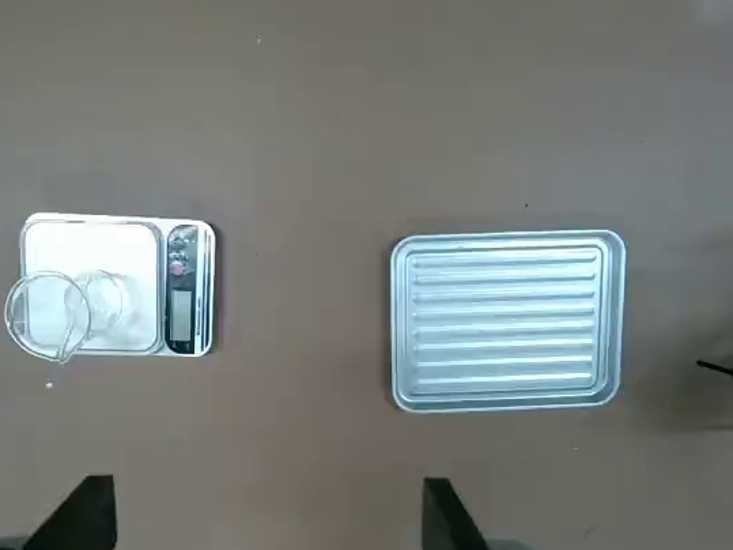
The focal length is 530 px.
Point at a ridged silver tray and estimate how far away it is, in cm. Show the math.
Location: (507, 317)
Endpoints: (391, 325), (621, 317)
Apparent size = √((621 - 391)² + (325 - 317)²) = 230 px
Real size ≈ 25.6 cm
Depth = focal length × real size / apparent size = 530 × 25.6 / 230 = 59.0 cm
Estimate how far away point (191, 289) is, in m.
0.569
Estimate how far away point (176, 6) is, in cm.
54.6
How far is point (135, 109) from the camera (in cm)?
56.0
